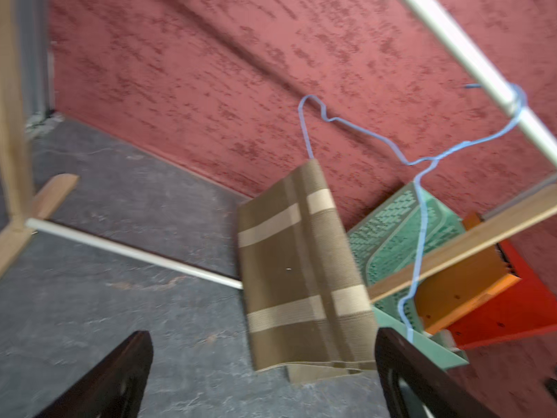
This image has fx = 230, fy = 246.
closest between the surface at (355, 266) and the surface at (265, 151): The surface at (355, 266).
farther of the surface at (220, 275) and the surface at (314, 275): The surface at (220, 275).
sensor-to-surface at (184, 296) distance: 405 millimetres.
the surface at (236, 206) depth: 610 millimetres.
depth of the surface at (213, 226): 530 millimetres.
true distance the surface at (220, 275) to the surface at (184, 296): 70 millimetres.
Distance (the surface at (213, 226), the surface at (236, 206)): 100 millimetres.
